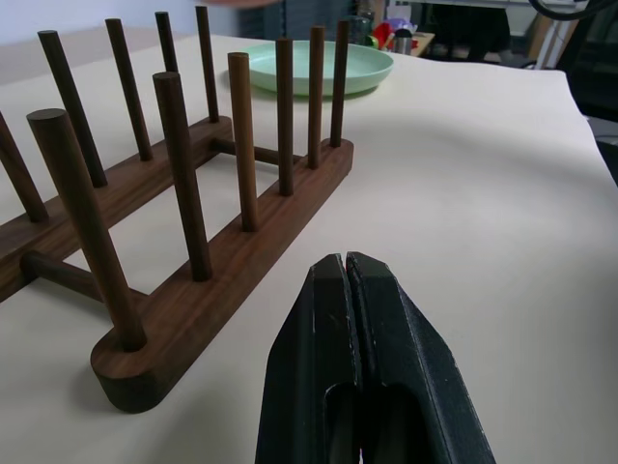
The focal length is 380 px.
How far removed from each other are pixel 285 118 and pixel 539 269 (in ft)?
0.48

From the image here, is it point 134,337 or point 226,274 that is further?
point 226,274

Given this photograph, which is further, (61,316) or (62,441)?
(61,316)

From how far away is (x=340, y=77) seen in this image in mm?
239

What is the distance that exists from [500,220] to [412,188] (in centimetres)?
5.8

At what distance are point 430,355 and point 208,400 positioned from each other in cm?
9.2

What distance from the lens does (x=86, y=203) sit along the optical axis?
94 mm

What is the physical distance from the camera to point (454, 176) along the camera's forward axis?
27.0 cm

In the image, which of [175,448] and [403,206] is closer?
[175,448]

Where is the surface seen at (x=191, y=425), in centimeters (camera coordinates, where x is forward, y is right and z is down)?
(12.2, -3.7, 6.2)

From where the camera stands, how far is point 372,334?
0.217 feet

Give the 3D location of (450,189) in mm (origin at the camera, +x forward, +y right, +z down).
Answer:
(254, 94, -28)

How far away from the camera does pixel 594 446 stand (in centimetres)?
11.9

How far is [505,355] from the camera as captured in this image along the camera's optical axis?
0.15 metres

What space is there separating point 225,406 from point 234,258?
0.06m

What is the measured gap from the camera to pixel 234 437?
11.9 centimetres

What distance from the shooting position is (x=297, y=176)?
0.23 metres

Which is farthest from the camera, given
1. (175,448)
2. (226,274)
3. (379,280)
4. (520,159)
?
(520,159)

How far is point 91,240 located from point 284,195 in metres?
0.12

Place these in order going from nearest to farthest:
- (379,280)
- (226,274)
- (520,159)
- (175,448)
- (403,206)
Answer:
(379,280) → (175,448) → (226,274) → (403,206) → (520,159)

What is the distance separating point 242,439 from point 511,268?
0.15 metres

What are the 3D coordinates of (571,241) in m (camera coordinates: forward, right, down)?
(0.212, 0.147, 0.005)

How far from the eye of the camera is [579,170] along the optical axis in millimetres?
286
